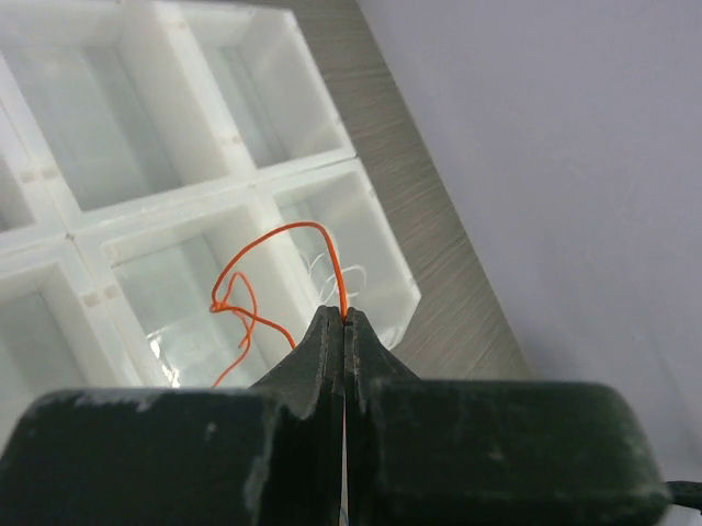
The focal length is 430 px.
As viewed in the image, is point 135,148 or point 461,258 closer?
point 135,148

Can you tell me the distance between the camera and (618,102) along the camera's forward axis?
0.49 m

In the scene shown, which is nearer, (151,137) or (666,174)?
(151,137)

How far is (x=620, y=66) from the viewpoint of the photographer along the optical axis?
1.575ft

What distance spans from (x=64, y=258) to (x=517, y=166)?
1.788 feet

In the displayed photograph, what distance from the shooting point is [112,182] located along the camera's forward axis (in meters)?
0.32

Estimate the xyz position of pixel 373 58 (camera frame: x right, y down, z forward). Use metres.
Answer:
(0.029, -0.282, 0.585)

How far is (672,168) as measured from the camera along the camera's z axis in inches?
19.14

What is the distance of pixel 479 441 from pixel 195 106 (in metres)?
0.32

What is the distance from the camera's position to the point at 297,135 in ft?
1.34

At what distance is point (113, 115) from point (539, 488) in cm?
38.0

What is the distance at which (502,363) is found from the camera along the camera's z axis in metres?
0.60

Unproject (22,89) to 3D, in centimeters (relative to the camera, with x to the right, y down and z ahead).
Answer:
(-22.5, -12.0, 29.1)

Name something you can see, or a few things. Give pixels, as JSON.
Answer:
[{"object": "thin orange wire", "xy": [281, 228]}]

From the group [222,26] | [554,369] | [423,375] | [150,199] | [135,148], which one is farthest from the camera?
[554,369]

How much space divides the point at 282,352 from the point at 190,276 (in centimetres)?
9.3

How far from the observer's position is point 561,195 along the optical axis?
1.872ft

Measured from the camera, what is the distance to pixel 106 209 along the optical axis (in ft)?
0.78
